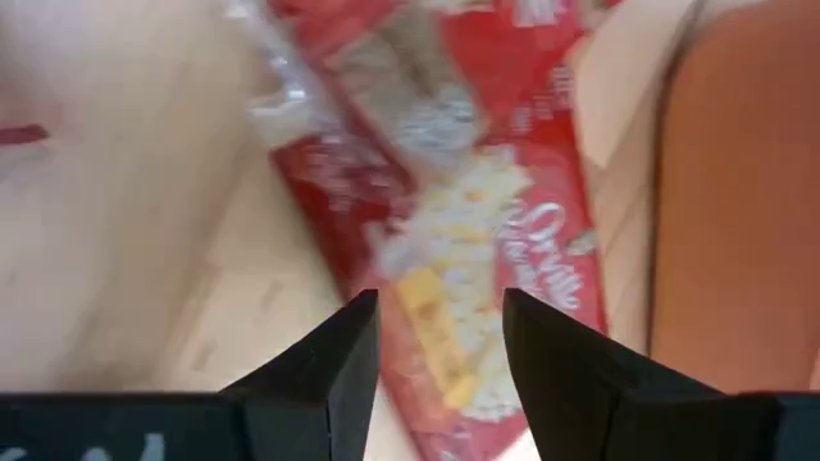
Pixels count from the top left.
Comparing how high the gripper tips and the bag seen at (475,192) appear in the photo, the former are lower.
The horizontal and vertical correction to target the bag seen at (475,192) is 11 mm right and 20 mm up.
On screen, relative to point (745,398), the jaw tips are higher.
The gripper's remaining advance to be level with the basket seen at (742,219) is 59 mm.
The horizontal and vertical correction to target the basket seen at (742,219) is 122 mm right and 3 mm up.
